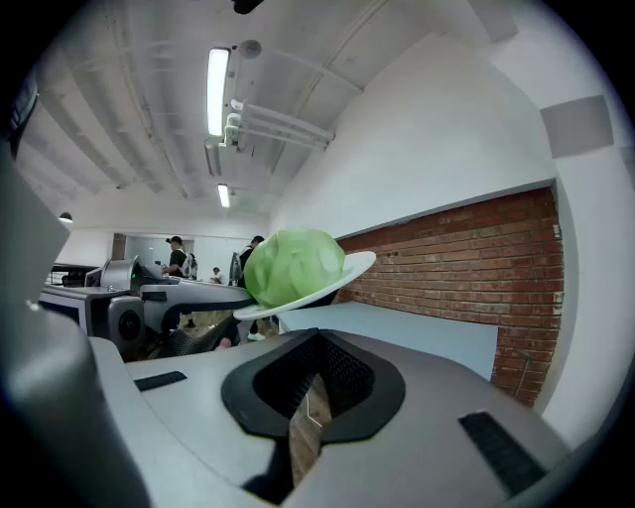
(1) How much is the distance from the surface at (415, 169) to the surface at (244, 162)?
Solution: 2427 mm
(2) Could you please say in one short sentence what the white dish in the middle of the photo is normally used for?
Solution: It is normally used for holding or serving food.
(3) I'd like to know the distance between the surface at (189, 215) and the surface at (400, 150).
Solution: 5721 mm
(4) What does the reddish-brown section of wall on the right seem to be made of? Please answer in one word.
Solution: Brick
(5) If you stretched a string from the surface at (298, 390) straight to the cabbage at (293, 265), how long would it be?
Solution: 87 mm
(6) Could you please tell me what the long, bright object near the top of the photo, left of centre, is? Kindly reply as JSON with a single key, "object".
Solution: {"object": "ceiling light"}
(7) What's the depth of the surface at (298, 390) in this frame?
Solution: 77 mm
